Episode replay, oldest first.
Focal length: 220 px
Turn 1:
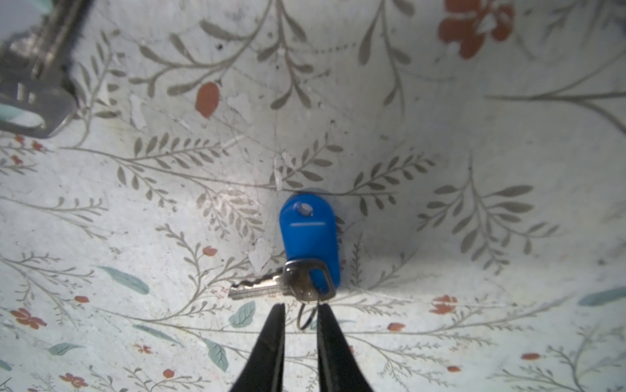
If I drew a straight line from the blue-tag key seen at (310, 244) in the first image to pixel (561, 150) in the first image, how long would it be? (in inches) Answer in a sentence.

The 3D distance between the blue-tag key seen at (310, 244) in the first image and pixel (561, 150) in the first image comes to 3.5 inches.

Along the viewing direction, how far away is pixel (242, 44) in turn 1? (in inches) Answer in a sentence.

The estimated depth of pixel (242, 44) in turn 1 from the camera is 2.6 inches.

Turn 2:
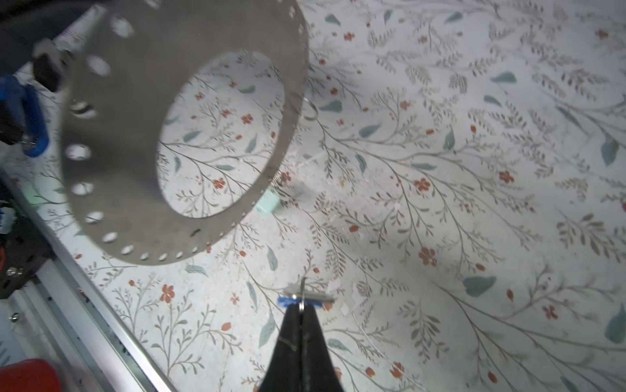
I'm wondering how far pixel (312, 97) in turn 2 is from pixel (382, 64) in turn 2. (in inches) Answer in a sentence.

Between pixel (382, 64) in turn 2 and pixel (312, 97) in turn 2, the distance is 4.5 inches.

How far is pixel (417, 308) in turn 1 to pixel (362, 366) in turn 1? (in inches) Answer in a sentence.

The actual distance between pixel (417, 308) in turn 1 and pixel (362, 366) in turn 1 is close to 2.2 inches.

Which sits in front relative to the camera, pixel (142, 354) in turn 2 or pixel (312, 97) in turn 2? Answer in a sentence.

Of pixel (142, 354) in turn 2 and pixel (312, 97) in turn 2, the lower depth value goes to pixel (142, 354) in turn 2.

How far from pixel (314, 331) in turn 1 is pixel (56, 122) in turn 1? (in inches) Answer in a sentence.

The vector from pixel (56, 122) in turn 1 to pixel (314, 331) in turn 1 has a length of 5.4 inches.

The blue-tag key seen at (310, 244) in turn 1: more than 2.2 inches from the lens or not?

Yes.

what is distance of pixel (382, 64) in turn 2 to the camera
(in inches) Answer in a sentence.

The distance from the camera to pixel (382, 64) in turn 2 comes out to 12.5 inches.

